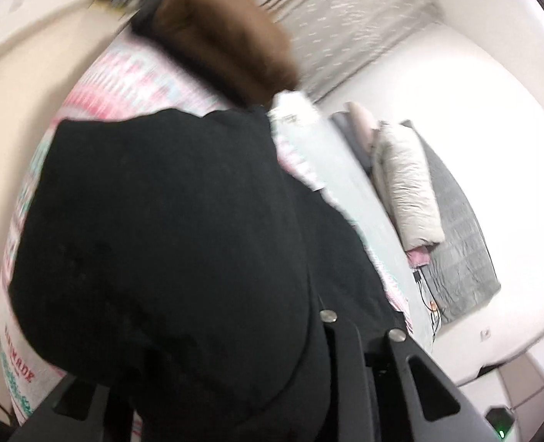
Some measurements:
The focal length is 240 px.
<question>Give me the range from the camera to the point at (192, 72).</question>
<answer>About 1.0 feet.</answer>
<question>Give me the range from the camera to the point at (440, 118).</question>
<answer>About 5.7 feet.</answer>
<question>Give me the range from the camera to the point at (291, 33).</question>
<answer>About 5.8 feet.</answer>
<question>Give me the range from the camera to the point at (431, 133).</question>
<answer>About 5.9 feet.</answer>
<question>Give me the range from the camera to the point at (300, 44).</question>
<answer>About 6.2 feet.</answer>
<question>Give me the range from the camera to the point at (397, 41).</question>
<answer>About 6.5 feet.</answer>
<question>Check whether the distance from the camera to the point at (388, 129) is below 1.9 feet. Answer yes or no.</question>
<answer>No.</answer>
